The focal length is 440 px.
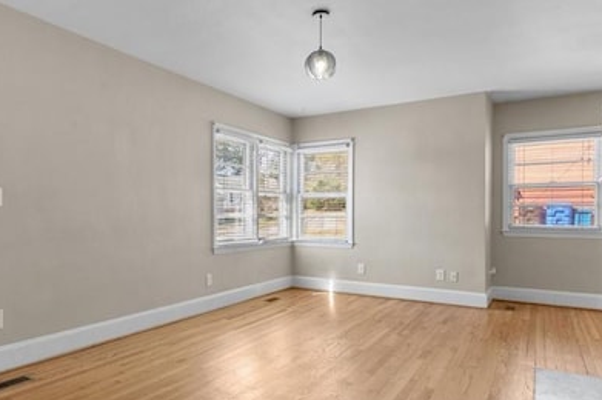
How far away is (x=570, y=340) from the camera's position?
397cm

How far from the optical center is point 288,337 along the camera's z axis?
12.5 feet

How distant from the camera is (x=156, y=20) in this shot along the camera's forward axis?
320 centimetres

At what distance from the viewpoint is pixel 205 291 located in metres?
4.71

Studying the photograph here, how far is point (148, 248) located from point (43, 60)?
1.78m

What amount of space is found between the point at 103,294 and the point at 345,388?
214cm

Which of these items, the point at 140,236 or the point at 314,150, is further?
the point at 314,150

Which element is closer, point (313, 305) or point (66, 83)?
point (66, 83)

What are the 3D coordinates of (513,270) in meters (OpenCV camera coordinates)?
(2.59, 0.88, 5.70)

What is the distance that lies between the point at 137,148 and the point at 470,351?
130 inches

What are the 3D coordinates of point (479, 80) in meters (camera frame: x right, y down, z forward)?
(1.84, -1.24, 4.86)

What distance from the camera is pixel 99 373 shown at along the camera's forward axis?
284 cm

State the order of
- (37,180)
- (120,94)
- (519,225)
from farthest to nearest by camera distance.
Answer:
(519,225) → (120,94) → (37,180)

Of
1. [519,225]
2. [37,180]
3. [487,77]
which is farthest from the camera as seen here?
[519,225]

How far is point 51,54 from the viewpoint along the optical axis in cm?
321

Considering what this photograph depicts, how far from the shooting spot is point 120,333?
3.66 meters

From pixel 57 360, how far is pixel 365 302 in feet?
11.4

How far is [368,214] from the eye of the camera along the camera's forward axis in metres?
5.97

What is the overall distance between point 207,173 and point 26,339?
2.44 meters

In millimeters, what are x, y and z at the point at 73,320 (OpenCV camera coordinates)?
(-1798, 952, 3287)

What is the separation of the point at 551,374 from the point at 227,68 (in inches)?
144

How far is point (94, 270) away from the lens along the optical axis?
3490 millimetres
